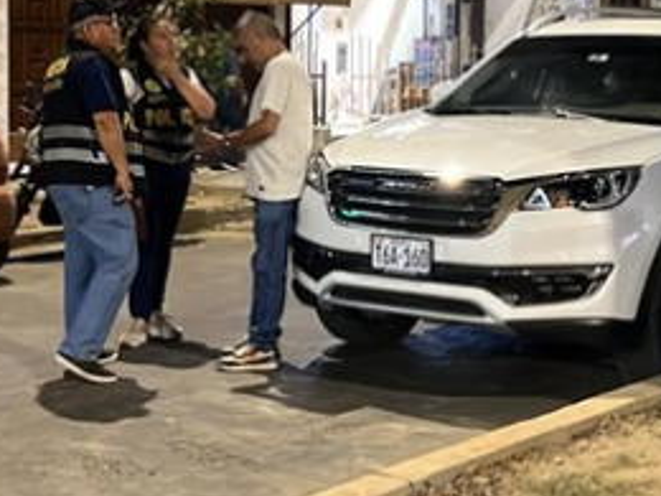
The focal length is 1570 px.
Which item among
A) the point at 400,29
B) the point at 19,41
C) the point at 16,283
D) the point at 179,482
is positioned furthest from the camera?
the point at 400,29

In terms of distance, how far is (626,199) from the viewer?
23.6 ft

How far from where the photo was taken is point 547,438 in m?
6.38

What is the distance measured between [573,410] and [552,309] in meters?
0.59

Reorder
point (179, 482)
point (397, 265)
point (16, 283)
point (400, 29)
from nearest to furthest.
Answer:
point (179, 482) < point (397, 265) < point (16, 283) < point (400, 29)

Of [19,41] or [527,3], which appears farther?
[527,3]

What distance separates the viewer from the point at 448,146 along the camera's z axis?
24.7ft

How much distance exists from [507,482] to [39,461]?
188cm

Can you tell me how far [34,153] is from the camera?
12.5 m

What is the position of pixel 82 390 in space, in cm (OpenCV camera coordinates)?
(-118, 68, 768)

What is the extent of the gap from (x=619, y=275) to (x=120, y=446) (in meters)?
2.35

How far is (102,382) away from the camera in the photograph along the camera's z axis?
7611 millimetres

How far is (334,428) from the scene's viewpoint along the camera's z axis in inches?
275

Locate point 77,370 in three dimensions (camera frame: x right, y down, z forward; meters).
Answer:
(-1.19, 0.57, 7.53)

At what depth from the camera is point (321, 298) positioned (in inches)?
303

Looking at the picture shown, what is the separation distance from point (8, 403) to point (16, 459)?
1034mm

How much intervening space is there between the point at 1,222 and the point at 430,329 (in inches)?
127

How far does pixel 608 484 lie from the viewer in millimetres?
5794

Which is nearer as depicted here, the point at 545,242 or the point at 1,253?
the point at 545,242

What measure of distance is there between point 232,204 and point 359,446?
31.5ft

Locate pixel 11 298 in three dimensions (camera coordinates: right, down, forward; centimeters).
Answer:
(-206, 32, 1037)

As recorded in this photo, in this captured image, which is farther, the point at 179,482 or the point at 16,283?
the point at 16,283

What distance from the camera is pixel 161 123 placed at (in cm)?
824
